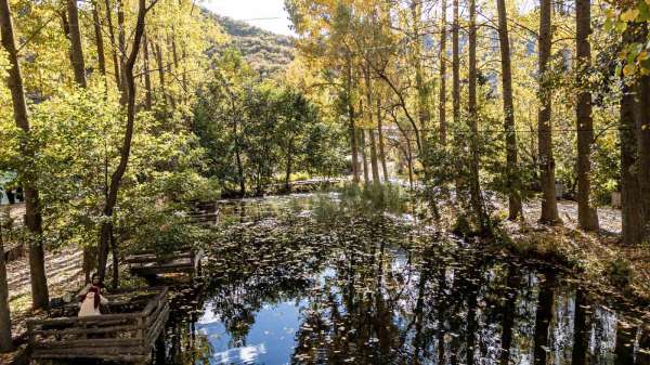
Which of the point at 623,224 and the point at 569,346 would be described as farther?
the point at 623,224

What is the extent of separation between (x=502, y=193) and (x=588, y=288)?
489 cm

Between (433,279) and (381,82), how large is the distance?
55.0ft

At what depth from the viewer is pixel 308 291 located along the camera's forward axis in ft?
36.7

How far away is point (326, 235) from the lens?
17797 mm

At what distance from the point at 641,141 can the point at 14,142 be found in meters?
12.5

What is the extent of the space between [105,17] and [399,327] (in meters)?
15.2

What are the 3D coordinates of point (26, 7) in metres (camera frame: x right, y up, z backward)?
(-9.44, 5.55, -13.20)

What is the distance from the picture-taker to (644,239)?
963 centimetres

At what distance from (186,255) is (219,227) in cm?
698

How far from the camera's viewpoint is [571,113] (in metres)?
19.2

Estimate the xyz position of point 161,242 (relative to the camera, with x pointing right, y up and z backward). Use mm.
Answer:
(-3913, -1430, -10016)

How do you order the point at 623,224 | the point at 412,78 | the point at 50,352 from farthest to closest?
the point at 412,78 → the point at 623,224 → the point at 50,352

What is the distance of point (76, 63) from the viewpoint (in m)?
11.1

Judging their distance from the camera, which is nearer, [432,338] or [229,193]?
[432,338]

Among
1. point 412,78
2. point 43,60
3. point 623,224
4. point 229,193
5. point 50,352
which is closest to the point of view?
point 50,352

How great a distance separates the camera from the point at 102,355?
716 centimetres

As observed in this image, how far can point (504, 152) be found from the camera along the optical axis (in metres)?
14.4

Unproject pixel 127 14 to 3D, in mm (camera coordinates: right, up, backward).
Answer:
(-8003, 6797, -16891)

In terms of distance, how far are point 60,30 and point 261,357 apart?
39.8ft

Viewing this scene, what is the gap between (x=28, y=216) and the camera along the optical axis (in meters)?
8.70

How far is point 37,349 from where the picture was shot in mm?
7215

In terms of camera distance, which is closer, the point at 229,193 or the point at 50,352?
the point at 50,352
